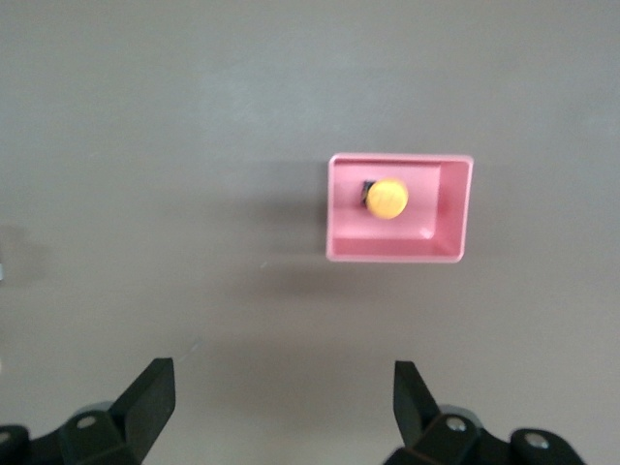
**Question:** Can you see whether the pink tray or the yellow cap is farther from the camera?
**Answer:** pink tray

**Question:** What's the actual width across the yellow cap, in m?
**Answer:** 0.041

